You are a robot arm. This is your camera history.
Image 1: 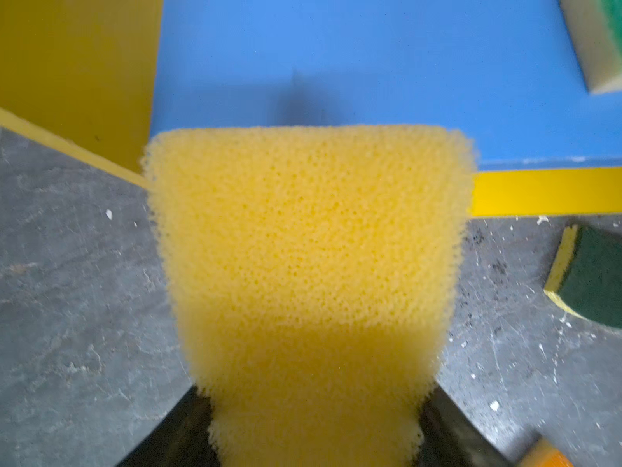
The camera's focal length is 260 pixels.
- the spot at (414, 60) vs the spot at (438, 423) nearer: spot at (438, 423)
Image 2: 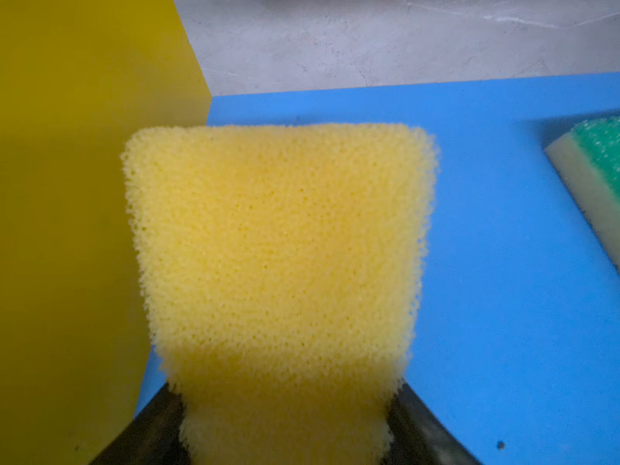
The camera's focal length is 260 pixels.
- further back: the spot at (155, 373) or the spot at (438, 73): spot at (438, 73)
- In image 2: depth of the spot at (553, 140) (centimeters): 16.2
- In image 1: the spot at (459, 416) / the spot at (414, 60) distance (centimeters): 14.3
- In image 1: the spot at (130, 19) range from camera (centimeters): 12.5
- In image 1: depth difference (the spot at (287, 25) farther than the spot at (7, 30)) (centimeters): 6.1
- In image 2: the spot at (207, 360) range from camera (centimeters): 6.0
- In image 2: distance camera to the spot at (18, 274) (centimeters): 6.4
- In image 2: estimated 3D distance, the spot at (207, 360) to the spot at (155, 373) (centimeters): 8.2
